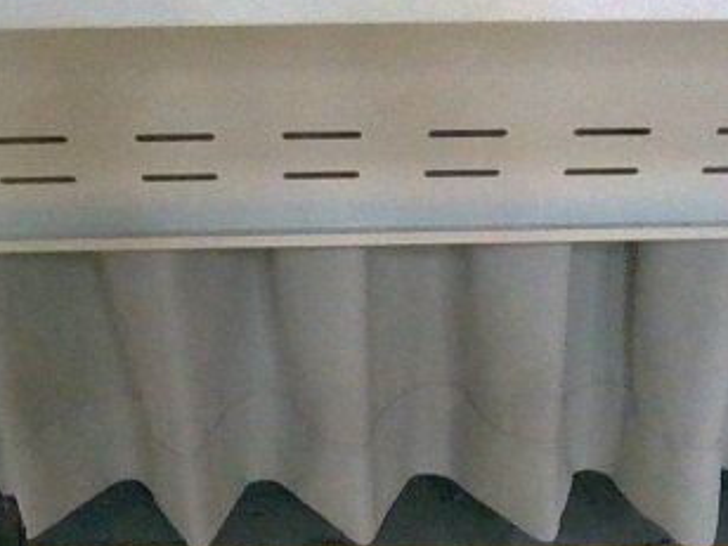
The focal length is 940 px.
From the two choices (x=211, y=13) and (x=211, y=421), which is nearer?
(x=211, y=13)

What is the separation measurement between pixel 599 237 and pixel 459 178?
110 mm

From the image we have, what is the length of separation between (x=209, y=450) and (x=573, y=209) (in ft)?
1.042

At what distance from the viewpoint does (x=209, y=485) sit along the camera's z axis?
2.309 ft

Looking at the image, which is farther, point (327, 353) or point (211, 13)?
point (327, 353)

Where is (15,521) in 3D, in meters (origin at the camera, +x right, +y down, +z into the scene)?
(-0.037, 0.027, 0.097)

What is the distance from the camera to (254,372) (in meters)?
0.755

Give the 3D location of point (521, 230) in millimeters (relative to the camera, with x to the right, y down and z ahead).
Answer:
(108, -29, 668)

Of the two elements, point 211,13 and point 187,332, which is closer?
point 211,13

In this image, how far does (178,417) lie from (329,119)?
0.274 meters

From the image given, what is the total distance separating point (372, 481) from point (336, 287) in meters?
0.147

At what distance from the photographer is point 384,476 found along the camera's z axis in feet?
2.330

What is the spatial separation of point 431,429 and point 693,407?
197mm

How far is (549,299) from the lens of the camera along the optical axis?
72.8cm

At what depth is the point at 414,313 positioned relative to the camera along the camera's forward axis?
2.467 ft

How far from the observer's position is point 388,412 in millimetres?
738

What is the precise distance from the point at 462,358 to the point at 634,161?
229 mm

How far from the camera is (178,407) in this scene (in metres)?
0.716

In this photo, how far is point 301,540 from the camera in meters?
0.779

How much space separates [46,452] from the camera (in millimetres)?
728

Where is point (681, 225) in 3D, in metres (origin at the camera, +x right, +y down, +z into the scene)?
(0.219, -0.033, 0.672)
